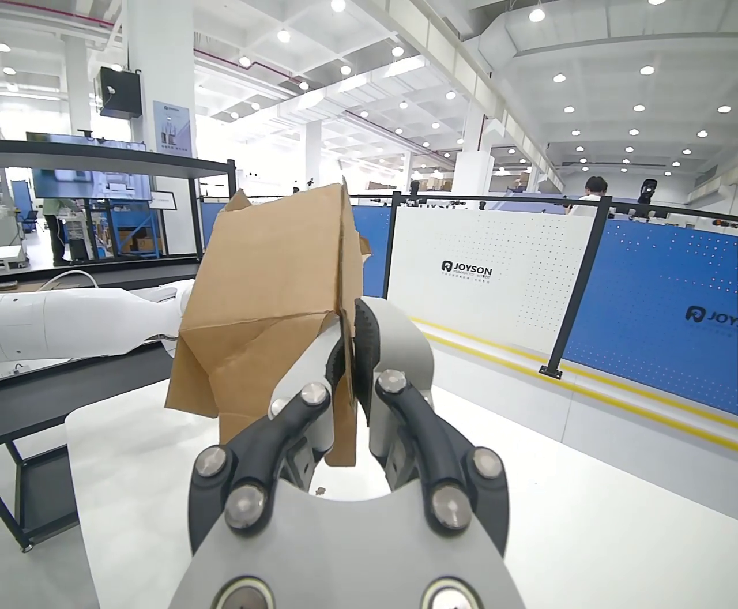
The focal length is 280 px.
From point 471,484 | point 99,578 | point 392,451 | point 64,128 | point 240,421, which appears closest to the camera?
point 471,484

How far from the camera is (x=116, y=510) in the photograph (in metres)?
0.33

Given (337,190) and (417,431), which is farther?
(337,190)

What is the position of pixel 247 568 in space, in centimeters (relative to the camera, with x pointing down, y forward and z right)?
(4.7, 4.9, -2.0)

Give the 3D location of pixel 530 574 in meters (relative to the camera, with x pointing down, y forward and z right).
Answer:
(0.302, 0.292, 0.195)

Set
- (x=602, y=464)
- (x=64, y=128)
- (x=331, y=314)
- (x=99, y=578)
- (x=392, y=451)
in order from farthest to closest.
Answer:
1. (x=64, y=128)
2. (x=602, y=464)
3. (x=99, y=578)
4. (x=331, y=314)
5. (x=392, y=451)

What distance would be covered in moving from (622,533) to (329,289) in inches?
20.19

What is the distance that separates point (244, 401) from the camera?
0.14 metres

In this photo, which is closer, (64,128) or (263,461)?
(263,461)

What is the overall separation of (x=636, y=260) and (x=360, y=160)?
19.699 feet

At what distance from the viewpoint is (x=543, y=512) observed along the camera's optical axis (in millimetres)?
359

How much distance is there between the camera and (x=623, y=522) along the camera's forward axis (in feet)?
1.11

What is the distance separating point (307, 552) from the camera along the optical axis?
5.2 cm

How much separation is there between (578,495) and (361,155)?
6959 millimetres

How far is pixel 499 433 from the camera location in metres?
0.49

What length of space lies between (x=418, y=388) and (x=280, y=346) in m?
0.07

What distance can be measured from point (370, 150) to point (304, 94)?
183.7 centimetres

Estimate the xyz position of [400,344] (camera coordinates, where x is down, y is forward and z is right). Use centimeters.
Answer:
(1.4, 9.7, 1.5)

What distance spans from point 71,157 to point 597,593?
3.720ft

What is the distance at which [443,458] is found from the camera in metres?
0.06

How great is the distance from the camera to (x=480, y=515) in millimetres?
57

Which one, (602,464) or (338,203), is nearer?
(338,203)

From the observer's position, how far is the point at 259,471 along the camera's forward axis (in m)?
0.06
